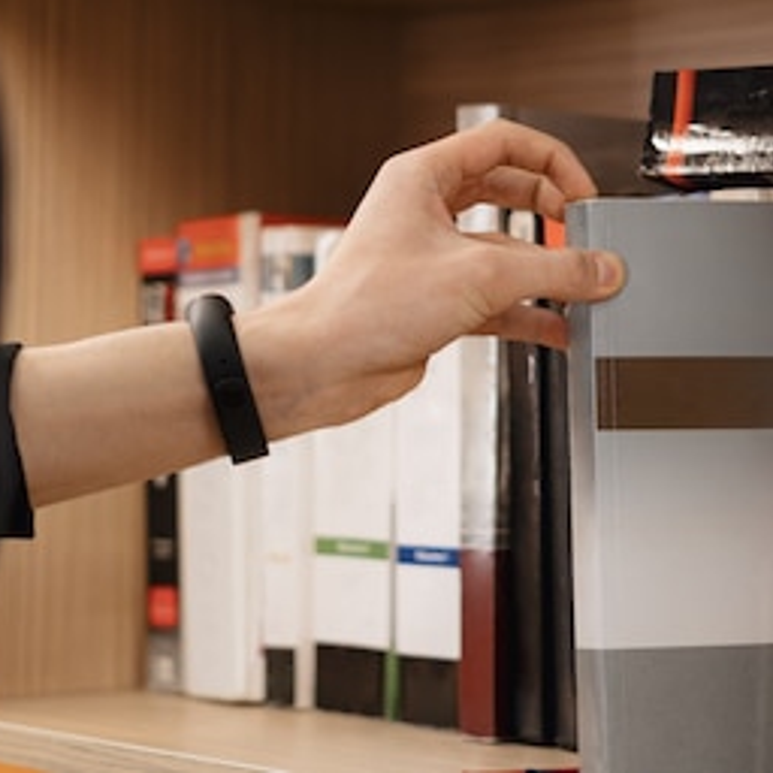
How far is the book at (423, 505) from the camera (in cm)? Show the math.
Endpoints: (440, 353), (435, 662)
Actual size ~ 18.2 cm
Size in pixels = sqrt((440 - 435)**2 + (662 - 353)**2) = 309 px
Focal length ~ 2490 px
Distance from the camera = focal length * actual size / size in pixels = 2490 * 18.2 / 309 = 146.7 cm
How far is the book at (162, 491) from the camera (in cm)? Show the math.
Endpoints: (157, 234), (162, 691)
Actual size ~ 29.9 cm
Size in pixels = sqrt((162 - 157)**2 + (691 - 234)**2) = 457 px
Distance from the camera = focal length * actual size / size in pixels = 2490 * 29.9 / 457 = 162.9 cm
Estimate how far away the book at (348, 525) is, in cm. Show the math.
Endpoints: (388, 408), (381, 675)
Actual size ~ 16.3 cm
Size in pixels = sqrt((388 - 381)**2 + (675 - 408)**2) = 267 px
Distance from the camera = focal length * actual size / size in pixels = 2490 * 16.3 / 267 = 152.0 cm
